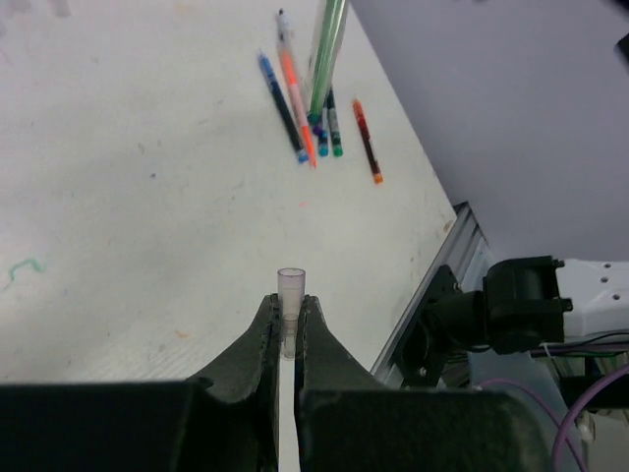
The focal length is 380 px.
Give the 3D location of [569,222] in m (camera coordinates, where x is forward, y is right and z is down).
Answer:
(0.617, 0.405, -0.026)

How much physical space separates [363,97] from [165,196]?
0.35 m

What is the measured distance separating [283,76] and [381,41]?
0.30 m

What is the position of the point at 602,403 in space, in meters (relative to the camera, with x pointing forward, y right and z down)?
(0.754, 0.562, 0.327)

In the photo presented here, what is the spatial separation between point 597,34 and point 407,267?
0.40 metres

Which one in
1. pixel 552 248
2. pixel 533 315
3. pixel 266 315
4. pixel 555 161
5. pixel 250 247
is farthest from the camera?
pixel 552 248

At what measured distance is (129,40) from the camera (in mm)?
280

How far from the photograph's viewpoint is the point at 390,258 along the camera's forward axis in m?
0.46

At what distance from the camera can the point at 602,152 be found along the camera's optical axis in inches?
21.75

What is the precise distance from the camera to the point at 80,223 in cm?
22.2

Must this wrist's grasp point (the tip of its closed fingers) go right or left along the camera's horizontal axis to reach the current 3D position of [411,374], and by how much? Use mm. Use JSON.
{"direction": "right", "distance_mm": 105}

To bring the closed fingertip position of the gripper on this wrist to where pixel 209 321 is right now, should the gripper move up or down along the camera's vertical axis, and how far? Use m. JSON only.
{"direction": "down", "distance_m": 0.033}

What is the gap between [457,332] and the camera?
422 mm

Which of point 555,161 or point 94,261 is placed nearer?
point 94,261

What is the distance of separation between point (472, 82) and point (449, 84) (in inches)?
1.35

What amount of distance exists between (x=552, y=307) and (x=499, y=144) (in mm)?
349

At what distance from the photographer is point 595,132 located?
21.51 inches

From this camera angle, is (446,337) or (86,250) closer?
(86,250)

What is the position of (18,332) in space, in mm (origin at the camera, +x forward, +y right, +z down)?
(188, -150, 47)

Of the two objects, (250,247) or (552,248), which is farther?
(552,248)

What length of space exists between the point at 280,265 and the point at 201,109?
14.5 cm

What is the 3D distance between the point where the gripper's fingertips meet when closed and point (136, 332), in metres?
0.13

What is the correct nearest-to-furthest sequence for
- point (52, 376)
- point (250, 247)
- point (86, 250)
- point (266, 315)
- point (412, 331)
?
point (266, 315) < point (52, 376) < point (86, 250) < point (250, 247) < point (412, 331)

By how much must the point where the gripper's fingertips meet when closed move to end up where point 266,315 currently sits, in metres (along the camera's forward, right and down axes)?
(-0.032, -0.008, -0.001)

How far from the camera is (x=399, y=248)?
1.576 ft

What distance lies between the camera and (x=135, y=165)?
25.7 cm

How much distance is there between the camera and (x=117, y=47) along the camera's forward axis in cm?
27.2
